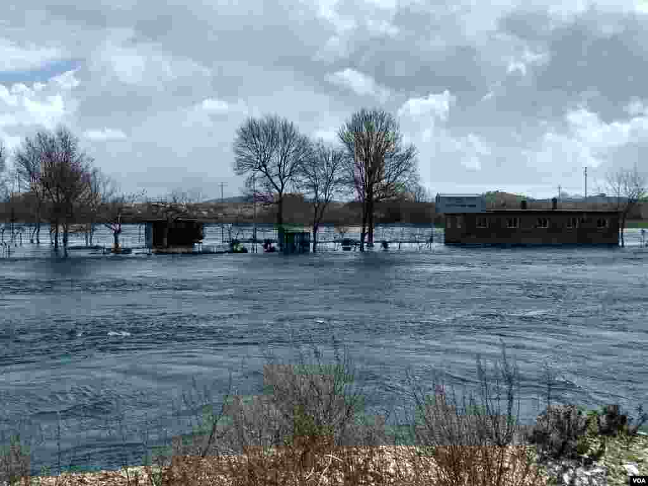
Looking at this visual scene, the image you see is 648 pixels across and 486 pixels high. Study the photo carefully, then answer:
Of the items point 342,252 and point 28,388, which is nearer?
point 28,388

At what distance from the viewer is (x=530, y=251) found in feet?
203

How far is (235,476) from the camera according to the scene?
632 cm

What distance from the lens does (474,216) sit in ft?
232

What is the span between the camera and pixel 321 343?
17.2 metres

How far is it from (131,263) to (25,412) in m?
35.8

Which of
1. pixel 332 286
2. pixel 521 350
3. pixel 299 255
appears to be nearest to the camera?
pixel 521 350

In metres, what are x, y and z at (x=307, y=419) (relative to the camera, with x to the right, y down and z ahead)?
(-0.18, 1.91, 7.60)

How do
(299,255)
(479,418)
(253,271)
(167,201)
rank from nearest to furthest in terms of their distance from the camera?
(479,418), (253,271), (299,255), (167,201)

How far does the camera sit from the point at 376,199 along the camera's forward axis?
6975 cm

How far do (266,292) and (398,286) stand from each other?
6.33 metres

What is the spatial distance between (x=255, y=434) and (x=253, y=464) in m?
0.83

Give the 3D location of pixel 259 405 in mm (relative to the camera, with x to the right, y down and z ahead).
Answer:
(-716, 1792, 7781)

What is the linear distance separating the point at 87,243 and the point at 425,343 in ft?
207

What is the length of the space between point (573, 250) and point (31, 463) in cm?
5986

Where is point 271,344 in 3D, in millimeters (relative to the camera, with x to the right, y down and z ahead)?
(-1292, 2483, 17234)

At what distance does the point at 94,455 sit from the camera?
9.52m

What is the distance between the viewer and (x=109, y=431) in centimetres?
1062

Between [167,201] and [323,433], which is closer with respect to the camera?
[323,433]

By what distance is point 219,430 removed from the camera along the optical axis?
8.66 meters

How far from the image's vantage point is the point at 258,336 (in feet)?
61.3

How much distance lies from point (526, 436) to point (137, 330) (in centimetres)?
1338

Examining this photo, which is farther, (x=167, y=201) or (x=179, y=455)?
(x=167, y=201)
